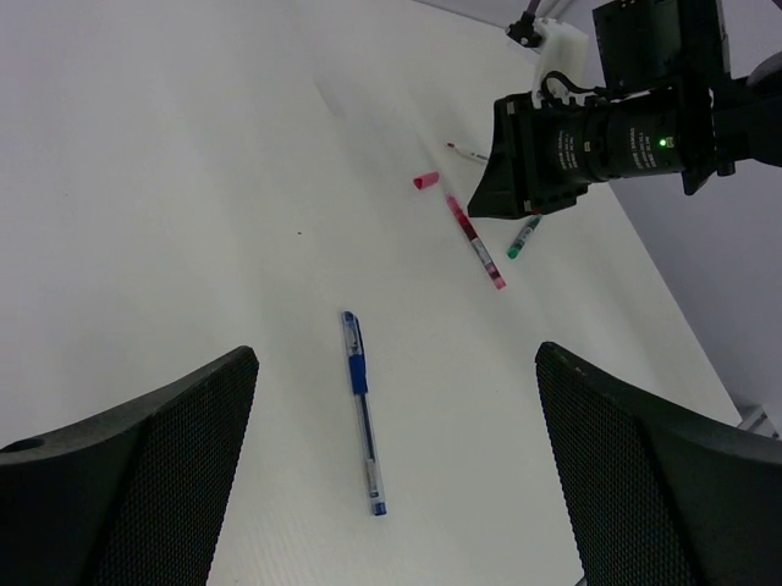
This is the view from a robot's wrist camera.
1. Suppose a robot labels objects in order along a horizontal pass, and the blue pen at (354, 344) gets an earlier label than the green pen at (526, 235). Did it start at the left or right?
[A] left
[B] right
A
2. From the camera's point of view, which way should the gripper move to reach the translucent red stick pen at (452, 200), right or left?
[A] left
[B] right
B
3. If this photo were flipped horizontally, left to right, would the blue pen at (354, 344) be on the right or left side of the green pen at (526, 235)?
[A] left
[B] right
B
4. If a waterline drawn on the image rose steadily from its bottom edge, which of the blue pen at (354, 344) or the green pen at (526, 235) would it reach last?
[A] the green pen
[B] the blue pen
A
